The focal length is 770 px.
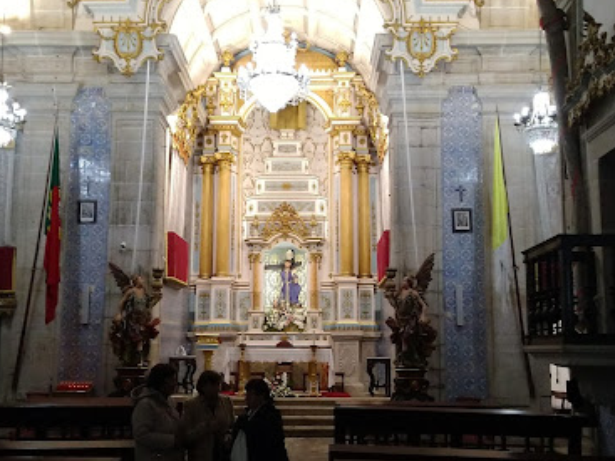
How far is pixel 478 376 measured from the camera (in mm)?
12125

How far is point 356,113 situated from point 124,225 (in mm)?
7991

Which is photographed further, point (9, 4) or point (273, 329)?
point (273, 329)

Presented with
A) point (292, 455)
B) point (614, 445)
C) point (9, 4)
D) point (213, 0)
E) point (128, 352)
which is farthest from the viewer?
point (213, 0)

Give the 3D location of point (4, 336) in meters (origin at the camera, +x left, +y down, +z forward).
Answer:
(4.94, 1.72, 12.38)

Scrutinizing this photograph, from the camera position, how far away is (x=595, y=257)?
7100 mm

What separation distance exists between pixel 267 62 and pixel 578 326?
6.61 m

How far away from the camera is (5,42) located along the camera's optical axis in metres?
13.2

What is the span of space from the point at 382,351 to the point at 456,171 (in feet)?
18.6

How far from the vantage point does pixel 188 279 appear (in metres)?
18.2

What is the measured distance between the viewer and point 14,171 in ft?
42.3

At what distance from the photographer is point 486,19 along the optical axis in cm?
1344

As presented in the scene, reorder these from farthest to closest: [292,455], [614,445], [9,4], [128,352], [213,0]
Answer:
[213,0]
[9,4]
[128,352]
[292,455]
[614,445]

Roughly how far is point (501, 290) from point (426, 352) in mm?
1722

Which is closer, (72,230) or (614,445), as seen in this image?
(614,445)

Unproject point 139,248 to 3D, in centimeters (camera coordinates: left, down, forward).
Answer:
(276, 31, 1258)

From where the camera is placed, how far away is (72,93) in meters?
13.2

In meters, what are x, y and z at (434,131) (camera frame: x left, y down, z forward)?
(-2.13, -1.65, 12.97)

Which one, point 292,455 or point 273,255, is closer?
point 292,455

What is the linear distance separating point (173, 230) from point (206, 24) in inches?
181

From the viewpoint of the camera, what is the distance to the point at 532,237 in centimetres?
1253

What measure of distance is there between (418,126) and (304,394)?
5.67 meters

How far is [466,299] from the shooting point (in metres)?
12.3
